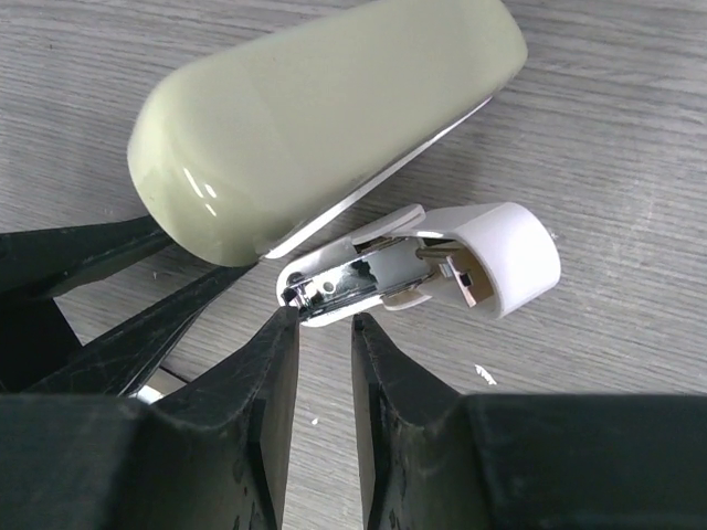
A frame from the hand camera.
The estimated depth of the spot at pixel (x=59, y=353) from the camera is 0.16 meters.
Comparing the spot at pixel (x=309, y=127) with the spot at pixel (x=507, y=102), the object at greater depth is the spot at pixel (x=507, y=102).
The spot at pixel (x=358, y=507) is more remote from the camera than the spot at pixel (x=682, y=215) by 0.07 meters.
